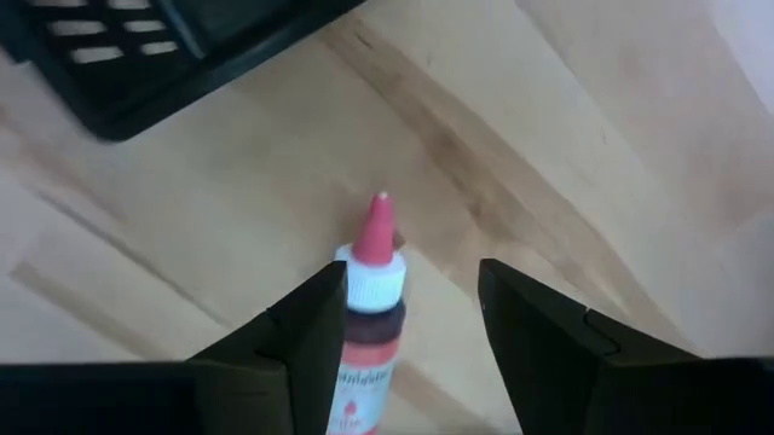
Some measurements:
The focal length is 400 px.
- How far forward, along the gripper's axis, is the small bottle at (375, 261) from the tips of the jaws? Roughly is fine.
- 3 cm
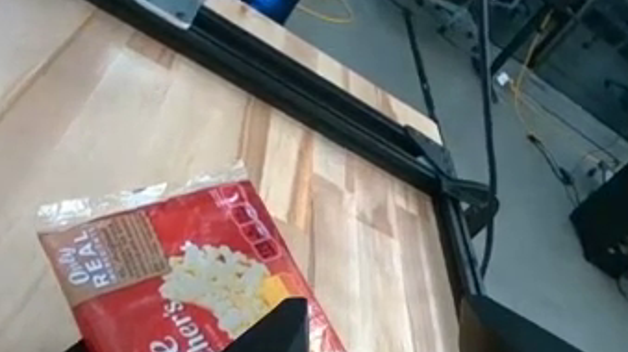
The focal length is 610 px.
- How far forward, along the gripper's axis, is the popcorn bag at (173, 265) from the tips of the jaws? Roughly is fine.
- 12 cm
